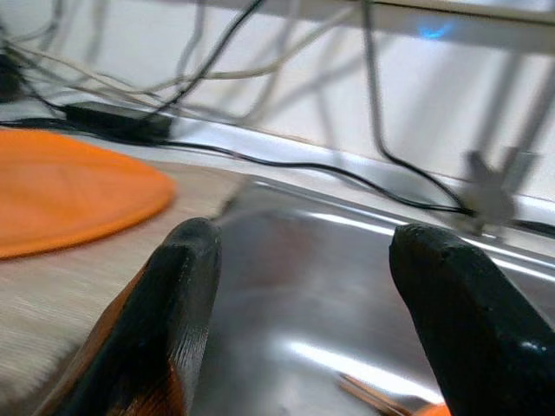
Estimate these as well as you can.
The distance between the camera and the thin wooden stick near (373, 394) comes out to 357 millimetres.
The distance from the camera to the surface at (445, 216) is 380 millimetres.
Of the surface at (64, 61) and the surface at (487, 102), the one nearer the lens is the surface at (487, 102).
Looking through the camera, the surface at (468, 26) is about 353 millimetres away.
